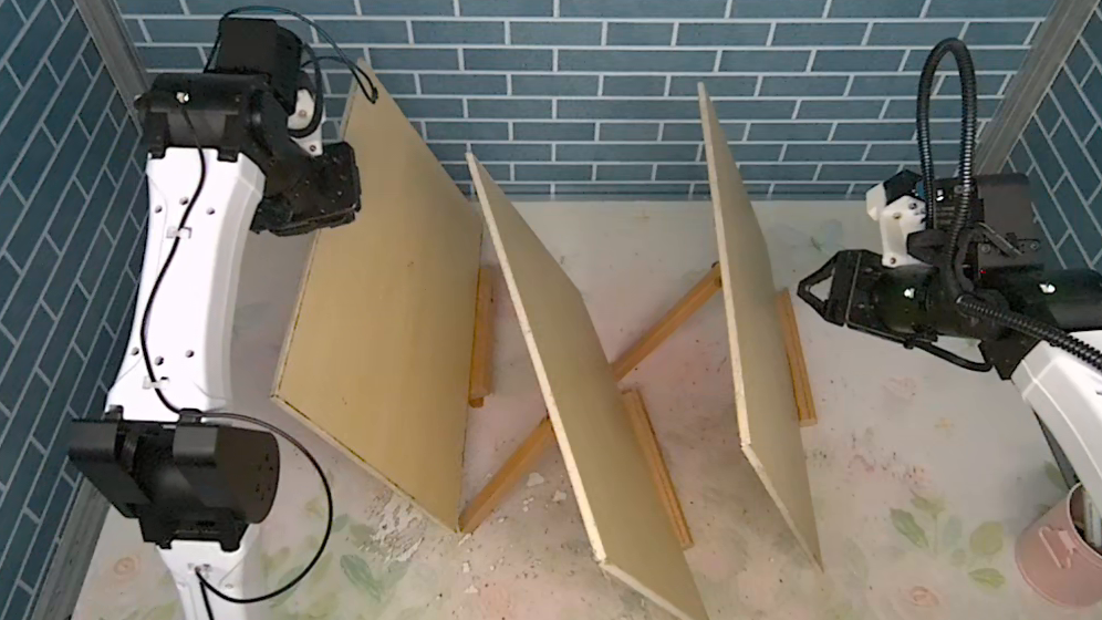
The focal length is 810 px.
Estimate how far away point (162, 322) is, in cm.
51.1
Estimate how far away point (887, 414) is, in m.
1.009
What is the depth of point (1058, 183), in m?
1.059
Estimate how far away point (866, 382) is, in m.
1.033
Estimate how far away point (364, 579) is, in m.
0.877
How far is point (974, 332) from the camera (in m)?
0.563
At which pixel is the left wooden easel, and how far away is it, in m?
(481, 373), 0.967 m
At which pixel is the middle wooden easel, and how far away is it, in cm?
(486, 378), 96.3 cm
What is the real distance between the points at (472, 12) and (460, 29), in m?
0.029
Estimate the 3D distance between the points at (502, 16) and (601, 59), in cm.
14.2
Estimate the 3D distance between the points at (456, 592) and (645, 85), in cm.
68.2
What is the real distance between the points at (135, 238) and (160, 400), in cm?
72.8
